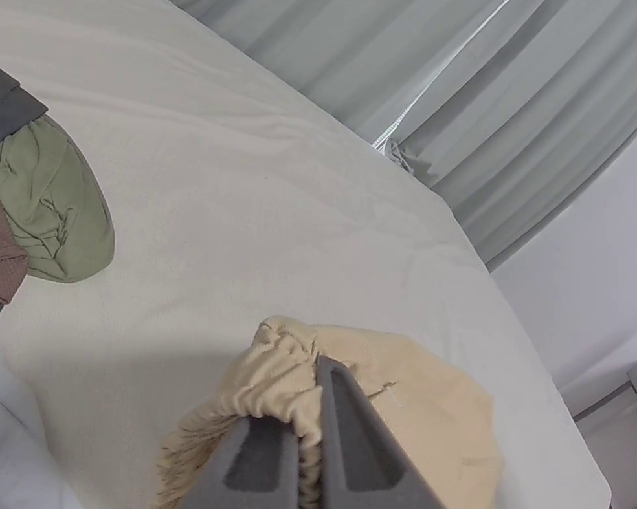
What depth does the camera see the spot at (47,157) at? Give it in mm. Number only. 210
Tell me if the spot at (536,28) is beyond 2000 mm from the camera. No
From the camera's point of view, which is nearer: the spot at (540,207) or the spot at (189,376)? spot at (189,376)
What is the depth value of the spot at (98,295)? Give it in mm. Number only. 234
